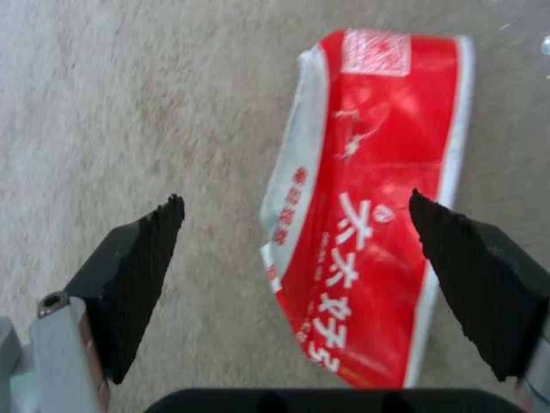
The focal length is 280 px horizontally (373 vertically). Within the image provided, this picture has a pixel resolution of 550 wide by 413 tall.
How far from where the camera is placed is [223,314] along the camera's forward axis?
0.706 ft

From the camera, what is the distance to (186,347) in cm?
22.8

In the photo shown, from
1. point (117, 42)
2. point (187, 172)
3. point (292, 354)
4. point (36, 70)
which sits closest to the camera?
point (292, 354)

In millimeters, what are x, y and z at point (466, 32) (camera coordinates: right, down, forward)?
(105, -72, 156)

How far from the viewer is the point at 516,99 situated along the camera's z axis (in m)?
0.142

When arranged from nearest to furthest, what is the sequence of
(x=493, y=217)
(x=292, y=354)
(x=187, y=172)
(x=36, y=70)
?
(x=493, y=217)
(x=292, y=354)
(x=187, y=172)
(x=36, y=70)

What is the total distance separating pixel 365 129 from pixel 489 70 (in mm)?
67

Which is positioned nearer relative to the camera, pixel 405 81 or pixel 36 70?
pixel 405 81

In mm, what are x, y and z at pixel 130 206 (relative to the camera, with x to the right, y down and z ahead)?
(-147, 2, 278)

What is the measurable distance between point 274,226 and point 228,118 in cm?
12.0

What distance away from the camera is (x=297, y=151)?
0.467ft

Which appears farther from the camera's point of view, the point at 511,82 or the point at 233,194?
the point at 233,194

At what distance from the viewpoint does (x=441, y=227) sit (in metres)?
0.105

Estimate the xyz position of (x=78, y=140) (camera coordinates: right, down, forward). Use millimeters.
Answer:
(-238, -57, 332)

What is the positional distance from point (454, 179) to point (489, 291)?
2.99 inches

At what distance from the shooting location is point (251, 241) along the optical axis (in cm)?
20.9

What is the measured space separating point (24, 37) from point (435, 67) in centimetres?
55.4

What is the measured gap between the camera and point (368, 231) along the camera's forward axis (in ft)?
0.515

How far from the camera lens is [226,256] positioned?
0.722 feet

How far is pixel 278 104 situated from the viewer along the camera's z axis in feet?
0.697

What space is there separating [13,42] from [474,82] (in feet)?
1.979
